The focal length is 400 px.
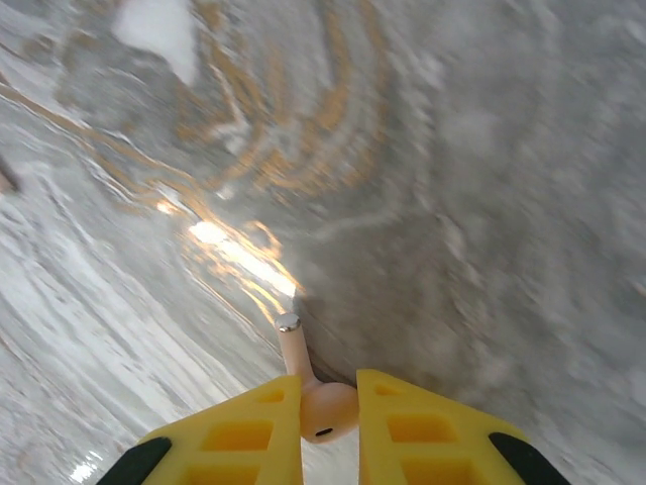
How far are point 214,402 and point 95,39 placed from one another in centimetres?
9.6

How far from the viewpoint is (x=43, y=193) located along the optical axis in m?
0.10

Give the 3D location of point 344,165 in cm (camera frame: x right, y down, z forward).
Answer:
(0.4, -1.6, 8.2)

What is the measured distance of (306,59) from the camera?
7.8 centimetres

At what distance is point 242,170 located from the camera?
0.289 feet

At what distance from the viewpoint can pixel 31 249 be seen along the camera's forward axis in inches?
4.40

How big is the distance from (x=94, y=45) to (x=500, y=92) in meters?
0.09

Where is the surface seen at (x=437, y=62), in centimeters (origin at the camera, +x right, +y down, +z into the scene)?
(2.1, -3.3, 7.2)

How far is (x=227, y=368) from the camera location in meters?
0.11

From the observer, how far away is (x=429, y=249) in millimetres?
83

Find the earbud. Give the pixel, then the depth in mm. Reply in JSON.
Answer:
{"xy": [321, 404], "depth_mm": 90}

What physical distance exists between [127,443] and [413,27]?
0.467ft

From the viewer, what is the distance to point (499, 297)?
0.08m

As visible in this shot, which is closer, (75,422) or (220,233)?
(220,233)

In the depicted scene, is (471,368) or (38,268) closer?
(471,368)

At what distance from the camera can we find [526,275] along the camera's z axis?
7.9cm

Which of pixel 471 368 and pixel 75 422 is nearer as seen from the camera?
pixel 471 368

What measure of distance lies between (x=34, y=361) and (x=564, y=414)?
0.498 feet
